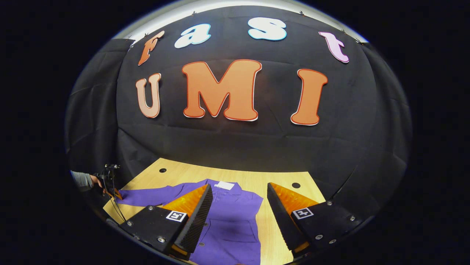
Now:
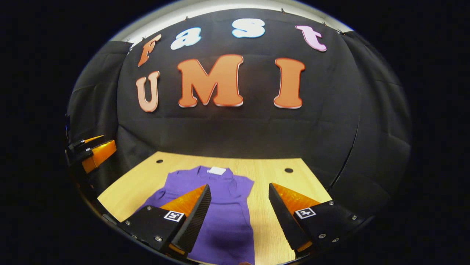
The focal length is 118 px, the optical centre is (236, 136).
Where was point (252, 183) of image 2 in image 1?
[261, 200]
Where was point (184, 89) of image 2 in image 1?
[189, 97]
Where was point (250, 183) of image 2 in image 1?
[260, 200]
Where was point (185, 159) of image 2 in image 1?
[191, 169]
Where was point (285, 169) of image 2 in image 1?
[292, 184]
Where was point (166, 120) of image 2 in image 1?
[170, 128]
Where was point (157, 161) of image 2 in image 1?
[160, 170]
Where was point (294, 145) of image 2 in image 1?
[303, 160]
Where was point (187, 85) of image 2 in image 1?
[193, 92]
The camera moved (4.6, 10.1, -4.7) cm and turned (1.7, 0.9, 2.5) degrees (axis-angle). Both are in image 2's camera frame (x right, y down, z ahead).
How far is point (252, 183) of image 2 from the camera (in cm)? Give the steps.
Match in image 1: (261, 200)
Lens distortion: too large to triangulate
Estimated depth ≈ 48.8 cm
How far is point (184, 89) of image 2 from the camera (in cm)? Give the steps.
Match in image 1: (189, 97)
Lens distortion: too large to triangulate
Estimated depth ≈ 54.4 cm
